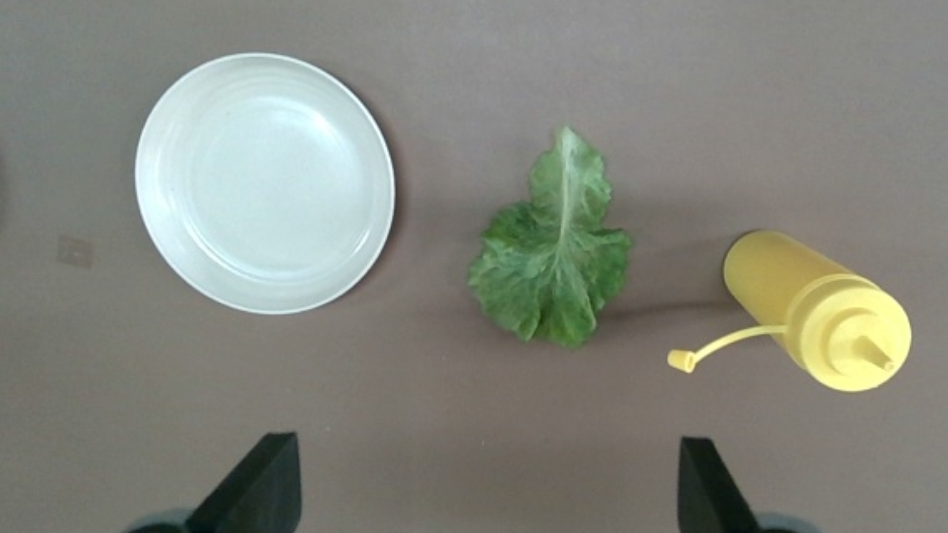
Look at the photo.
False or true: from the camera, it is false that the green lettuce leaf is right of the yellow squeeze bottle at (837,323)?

true

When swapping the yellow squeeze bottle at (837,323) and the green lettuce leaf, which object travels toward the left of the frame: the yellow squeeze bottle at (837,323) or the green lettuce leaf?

the yellow squeeze bottle

